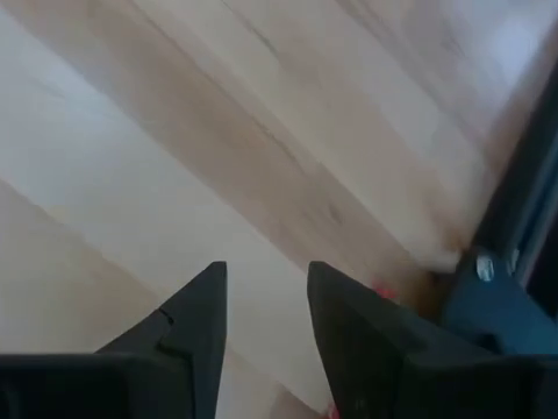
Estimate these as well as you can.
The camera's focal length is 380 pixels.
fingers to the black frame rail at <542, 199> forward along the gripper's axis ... 10.1cm
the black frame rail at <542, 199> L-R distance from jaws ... Right by 16.0cm
